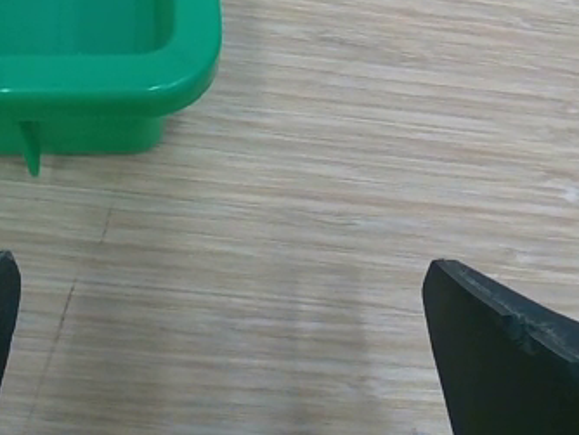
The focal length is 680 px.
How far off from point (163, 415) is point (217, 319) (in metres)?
0.030

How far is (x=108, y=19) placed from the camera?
0.225 m

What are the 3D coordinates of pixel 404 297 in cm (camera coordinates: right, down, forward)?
(3.4, 2.4, 20.7)

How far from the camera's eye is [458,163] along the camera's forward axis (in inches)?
8.94

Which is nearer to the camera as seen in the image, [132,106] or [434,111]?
[132,106]

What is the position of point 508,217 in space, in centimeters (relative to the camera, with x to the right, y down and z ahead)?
(7.0, 0.0, 22.3)

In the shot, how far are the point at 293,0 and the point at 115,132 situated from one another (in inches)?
3.58

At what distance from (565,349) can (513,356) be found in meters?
0.013

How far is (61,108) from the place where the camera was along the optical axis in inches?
5.91

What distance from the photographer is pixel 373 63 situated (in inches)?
9.31

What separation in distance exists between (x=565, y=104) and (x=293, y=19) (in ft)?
0.328

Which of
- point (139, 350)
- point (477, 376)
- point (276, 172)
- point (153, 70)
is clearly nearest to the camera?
point (477, 376)

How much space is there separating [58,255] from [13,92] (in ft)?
0.205

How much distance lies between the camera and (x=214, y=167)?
0.212 metres

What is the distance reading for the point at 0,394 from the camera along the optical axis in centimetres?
17.8

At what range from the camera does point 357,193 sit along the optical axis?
217mm

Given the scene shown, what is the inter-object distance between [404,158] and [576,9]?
9.9 centimetres

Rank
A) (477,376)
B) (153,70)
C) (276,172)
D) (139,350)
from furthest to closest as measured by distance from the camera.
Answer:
(276,172) > (139,350) > (153,70) > (477,376)

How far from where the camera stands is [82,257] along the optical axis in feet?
0.638

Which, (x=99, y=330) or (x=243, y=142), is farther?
(x=243, y=142)

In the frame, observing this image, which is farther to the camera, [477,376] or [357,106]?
[357,106]

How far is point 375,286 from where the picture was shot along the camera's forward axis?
0.207 meters

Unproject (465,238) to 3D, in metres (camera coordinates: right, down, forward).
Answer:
(0.055, 0.006, 0.218)
